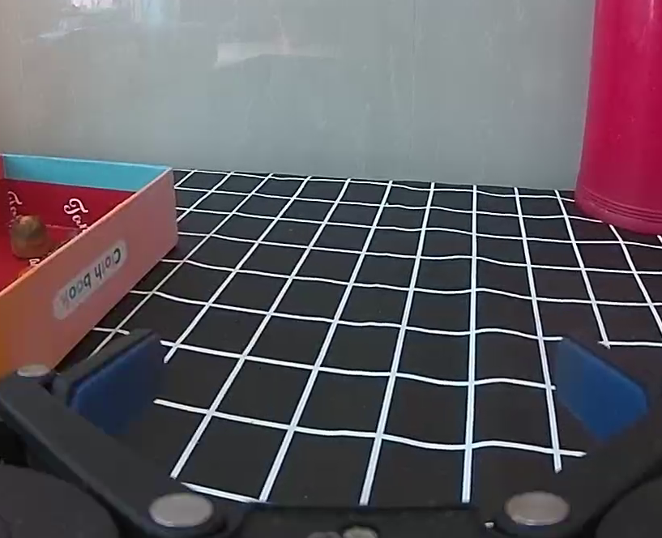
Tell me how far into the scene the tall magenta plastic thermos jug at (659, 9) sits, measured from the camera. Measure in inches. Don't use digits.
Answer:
Fifteen inches
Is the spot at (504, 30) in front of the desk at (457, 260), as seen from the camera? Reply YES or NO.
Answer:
NO
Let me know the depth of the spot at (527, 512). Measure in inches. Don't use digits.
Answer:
Two inches
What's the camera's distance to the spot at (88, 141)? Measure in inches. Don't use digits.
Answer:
Twenty-six inches
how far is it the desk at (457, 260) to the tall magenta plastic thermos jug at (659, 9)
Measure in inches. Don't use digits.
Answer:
Ten inches
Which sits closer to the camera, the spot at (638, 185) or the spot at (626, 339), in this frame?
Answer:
The spot at (626, 339)
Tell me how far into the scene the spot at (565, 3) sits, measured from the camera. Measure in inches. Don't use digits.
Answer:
Twenty inches
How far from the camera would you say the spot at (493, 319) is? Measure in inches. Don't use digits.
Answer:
Fourteen inches
